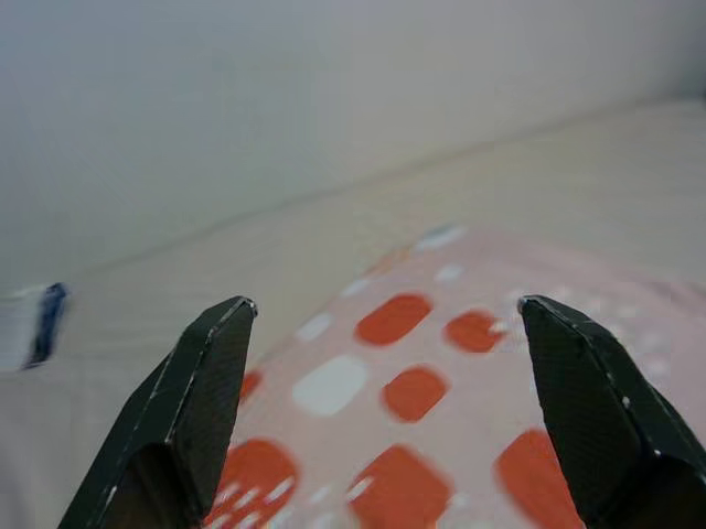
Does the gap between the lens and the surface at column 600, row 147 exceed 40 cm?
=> yes
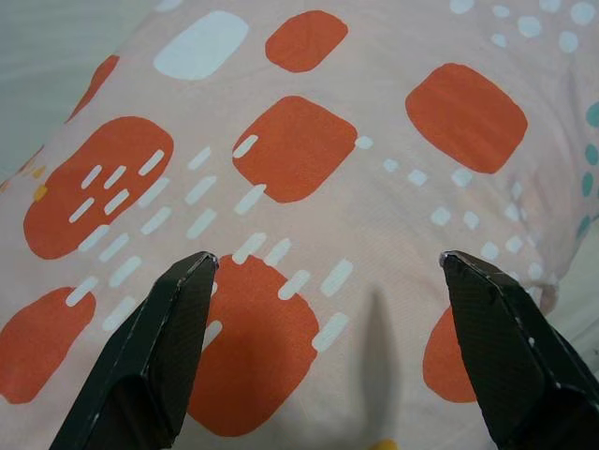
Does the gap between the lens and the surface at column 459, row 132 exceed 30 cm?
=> no
